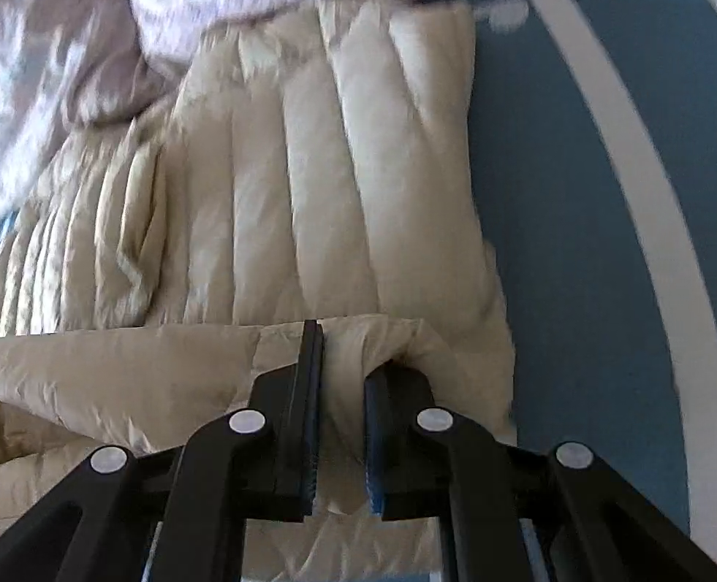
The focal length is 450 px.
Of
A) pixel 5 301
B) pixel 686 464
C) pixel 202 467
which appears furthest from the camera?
pixel 5 301

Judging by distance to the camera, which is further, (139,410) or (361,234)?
(361,234)

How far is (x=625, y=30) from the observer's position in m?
0.214

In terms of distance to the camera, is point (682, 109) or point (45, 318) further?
point (45, 318)

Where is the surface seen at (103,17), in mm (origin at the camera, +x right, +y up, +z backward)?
(-260, 267, -338)

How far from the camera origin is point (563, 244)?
21.3cm

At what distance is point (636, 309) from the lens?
18.9cm

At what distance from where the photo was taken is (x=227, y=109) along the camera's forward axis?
1.006ft

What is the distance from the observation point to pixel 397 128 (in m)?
0.217

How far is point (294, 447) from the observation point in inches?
3.03

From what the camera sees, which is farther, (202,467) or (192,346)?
(192,346)

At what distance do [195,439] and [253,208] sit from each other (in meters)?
0.204

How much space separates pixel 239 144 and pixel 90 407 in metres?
0.212

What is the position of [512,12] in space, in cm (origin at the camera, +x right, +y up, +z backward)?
(11.0, 18.7, -25.3)

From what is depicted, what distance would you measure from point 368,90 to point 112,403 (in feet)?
0.684

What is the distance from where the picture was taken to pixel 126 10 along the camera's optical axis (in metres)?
0.345

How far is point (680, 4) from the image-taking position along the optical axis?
0.644 feet

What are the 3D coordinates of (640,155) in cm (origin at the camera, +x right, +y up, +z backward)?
(15.4, 6.7, -20.0)

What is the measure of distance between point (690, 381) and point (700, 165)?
0.368 ft

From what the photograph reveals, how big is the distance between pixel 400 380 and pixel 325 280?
12.7 cm

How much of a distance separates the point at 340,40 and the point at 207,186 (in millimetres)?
137

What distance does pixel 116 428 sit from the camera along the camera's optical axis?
0.126m

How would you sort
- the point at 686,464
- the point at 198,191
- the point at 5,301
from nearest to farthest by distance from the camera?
the point at 686,464, the point at 198,191, the point at 5,301
